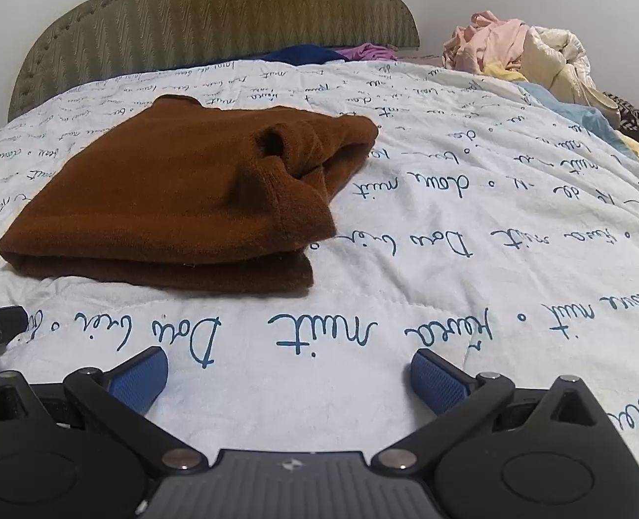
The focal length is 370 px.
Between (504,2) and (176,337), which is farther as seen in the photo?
(504,2)

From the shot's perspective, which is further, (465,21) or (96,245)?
(465,21)

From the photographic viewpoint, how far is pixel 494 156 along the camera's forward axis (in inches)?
11.53

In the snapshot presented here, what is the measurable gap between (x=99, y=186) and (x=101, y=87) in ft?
1.95

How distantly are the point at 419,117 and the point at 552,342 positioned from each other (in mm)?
316

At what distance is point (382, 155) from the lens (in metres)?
0.29

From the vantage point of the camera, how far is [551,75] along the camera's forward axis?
0.62 metres

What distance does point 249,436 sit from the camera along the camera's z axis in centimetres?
11.2

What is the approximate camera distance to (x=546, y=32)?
0.63 meters

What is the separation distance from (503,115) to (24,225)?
0.50 metres

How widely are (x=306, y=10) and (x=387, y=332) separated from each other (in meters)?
1.63

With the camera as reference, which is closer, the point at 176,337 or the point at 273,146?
the point at 176,337

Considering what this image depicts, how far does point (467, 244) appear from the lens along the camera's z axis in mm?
201

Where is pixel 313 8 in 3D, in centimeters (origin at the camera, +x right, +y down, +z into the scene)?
(-0.6, -111.1, 135.6)

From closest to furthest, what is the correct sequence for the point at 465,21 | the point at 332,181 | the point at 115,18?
the point at 332,181 → the point at 115,18 → the point at 465,21

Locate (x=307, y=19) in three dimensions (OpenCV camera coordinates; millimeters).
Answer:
(-34, -1052, 1365)

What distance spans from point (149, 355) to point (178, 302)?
51 mm

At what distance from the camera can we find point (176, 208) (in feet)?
0.61

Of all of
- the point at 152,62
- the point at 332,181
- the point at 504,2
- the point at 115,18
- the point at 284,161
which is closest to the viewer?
the point at 284,161

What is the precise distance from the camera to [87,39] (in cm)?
82.5

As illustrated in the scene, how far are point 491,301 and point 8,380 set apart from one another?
188mm

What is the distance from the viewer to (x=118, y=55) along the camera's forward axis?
928mm

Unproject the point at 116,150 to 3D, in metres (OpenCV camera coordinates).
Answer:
(-0.145, -0.080, 0.229)
